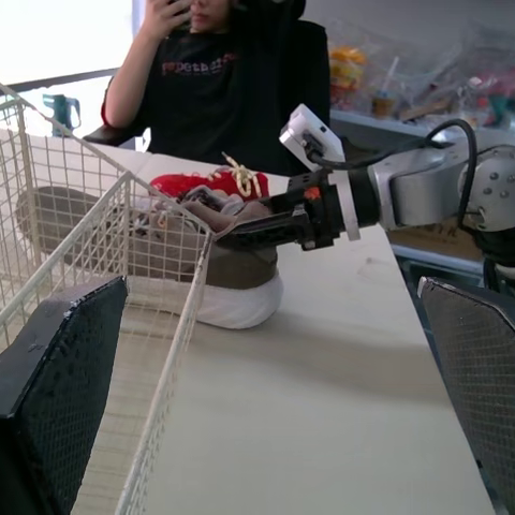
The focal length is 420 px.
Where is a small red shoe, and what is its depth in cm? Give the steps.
Location: (235, 179)
Edges: (166, 174), (267, 179)
Apparent size = √((267 - 166)² + (179 - 174)²) = 101 px
Physical size ≈ 13.6 cm
Distance from the camera = focal length · physical size / apparent size = 420 · 13.6 / 101 = 56.6 cm
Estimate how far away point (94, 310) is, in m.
0.080
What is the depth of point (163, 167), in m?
0.677
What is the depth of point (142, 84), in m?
1.055
